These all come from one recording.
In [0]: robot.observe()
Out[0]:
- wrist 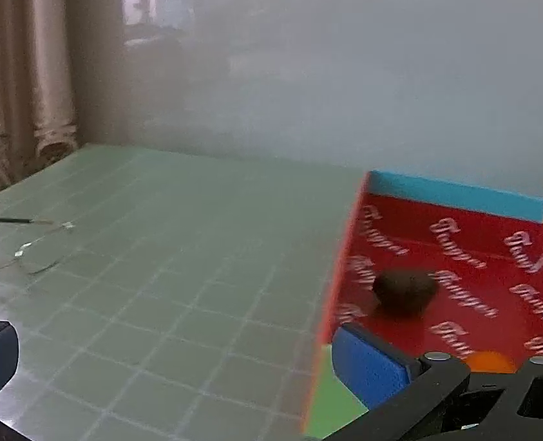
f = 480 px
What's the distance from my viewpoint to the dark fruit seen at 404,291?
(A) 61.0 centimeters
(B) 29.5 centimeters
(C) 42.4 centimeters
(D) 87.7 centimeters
(B) 29.5 centimeters
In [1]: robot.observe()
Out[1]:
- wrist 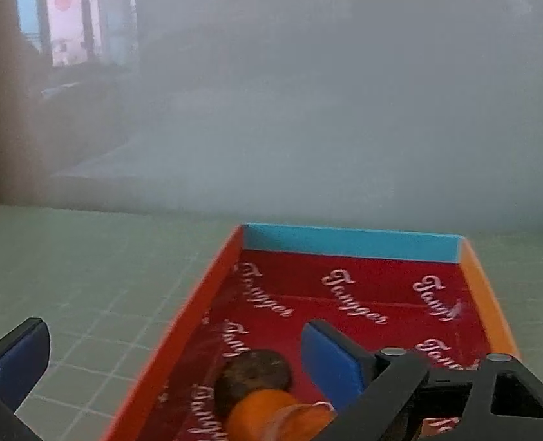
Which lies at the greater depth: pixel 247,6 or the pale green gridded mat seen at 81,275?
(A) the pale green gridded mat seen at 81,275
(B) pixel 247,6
(B) pixel 247,6
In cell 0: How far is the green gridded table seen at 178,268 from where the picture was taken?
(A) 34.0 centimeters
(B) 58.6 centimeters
(A) 34.0 centimeters
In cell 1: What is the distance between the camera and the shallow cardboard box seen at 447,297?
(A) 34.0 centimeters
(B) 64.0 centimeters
(A) 34.0 centimeters
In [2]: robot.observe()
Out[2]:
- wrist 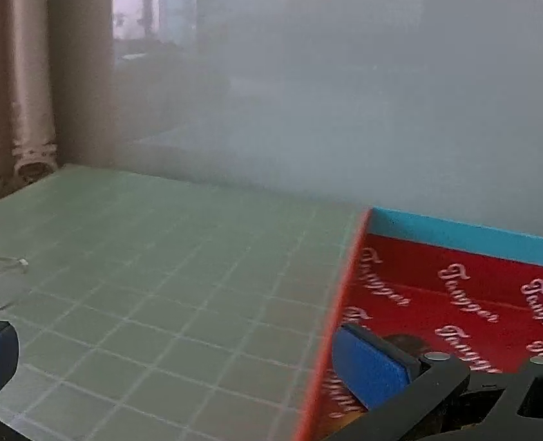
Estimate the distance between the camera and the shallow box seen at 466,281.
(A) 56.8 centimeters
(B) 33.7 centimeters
(B) 33.7 centimeters
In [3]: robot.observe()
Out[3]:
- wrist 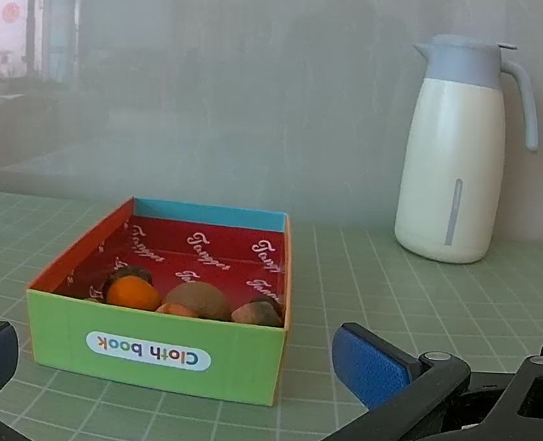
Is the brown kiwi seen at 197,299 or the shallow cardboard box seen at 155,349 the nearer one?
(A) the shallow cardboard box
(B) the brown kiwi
(A) the shallow cardboard box
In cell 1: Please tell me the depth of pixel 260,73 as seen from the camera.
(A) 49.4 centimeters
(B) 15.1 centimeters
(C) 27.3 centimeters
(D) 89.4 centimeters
(A) 49.4 centimeters
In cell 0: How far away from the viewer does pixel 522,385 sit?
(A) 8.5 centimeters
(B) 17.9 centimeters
(A) 8.5 centimeters
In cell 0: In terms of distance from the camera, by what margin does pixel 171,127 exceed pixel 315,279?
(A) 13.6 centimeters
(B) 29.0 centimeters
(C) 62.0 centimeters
(B) 29.0 centimeters
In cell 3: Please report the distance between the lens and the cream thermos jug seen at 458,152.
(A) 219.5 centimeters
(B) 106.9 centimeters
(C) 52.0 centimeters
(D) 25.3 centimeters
(C) 52.0 centimeters
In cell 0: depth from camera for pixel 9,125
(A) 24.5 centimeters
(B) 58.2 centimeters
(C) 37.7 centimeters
(B) 58.2 centimeters
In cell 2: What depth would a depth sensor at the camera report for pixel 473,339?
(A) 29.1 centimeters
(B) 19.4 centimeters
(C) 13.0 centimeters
(A) 29.1 centimeters
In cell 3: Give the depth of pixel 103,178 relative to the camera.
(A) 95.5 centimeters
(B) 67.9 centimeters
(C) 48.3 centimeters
(B) 67.9 centimeters
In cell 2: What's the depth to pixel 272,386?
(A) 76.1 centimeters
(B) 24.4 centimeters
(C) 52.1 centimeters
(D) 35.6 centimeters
(B) 24.4 centimeters
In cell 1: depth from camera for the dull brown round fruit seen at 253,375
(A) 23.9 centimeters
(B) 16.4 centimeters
(A) 23.9 centimeters
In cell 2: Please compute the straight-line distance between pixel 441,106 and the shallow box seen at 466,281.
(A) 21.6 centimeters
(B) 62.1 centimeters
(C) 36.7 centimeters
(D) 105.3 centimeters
(A) 21.6 centimeters
